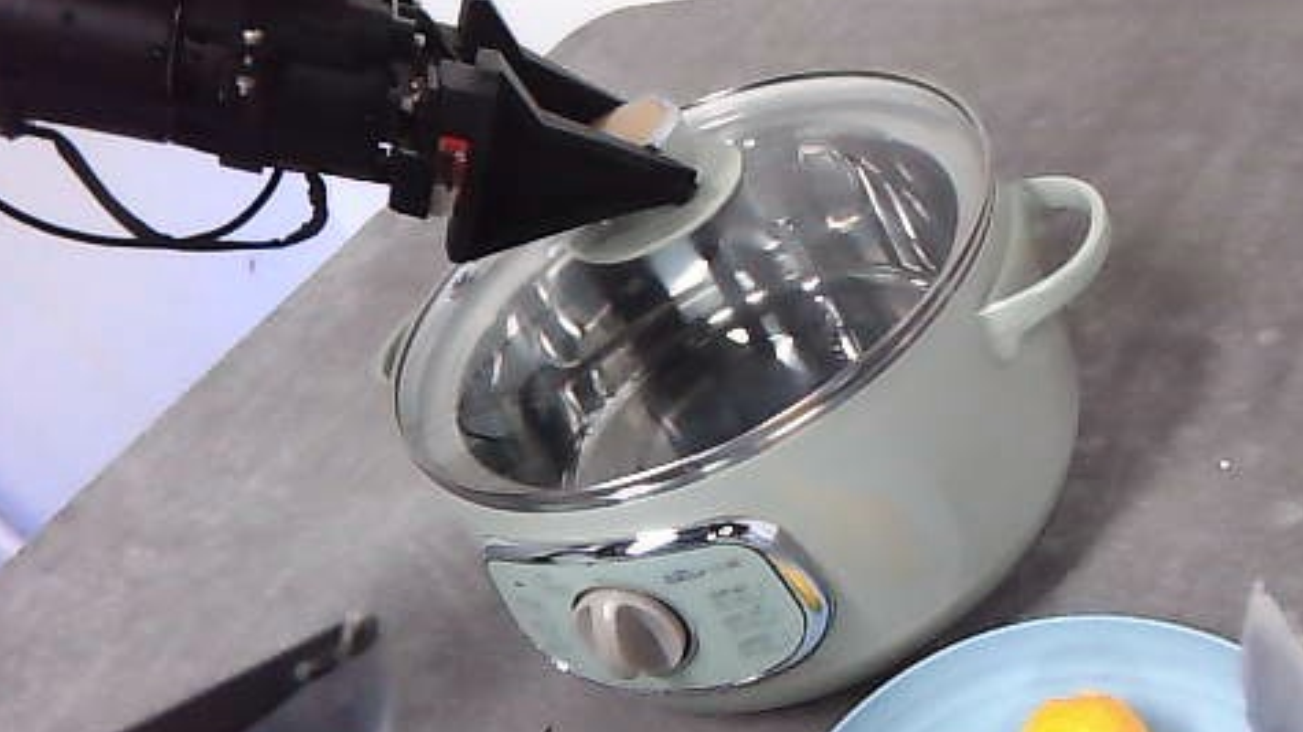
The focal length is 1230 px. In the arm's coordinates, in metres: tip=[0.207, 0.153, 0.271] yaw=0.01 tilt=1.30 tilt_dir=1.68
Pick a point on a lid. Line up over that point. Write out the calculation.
Lid: pixel (613, 360)
Spot straight below the gripper: below the image
Offset right in the image ≈ -0.153 m
Offset up in the image ≈ 0.348 m
Image right, in the arm's axes = (cos(yaw), sin(yaw)) = (cos(0.01), sin(0.01)) = (1.000, 0.010)
Image up, in the arm's axes = (-sin(yaw), cos(yaw)) = (-0.010, 1.000)
Move = offset right × image right + offset up × image up = -0.153 × (1.000, 0.010) + 0.348 × (-0.010, 1.000) = (-0.156, 0.346) m
Target = tip + move = (0.207, 0.153) + (-0.156, 0.346) = (0.051, 0.499) m
Length of the move = √((-0.156)² + 0.346²) = 0.380 m
Lined up already (within 0.02 m)? 0.380 ≥ 0.02, so no
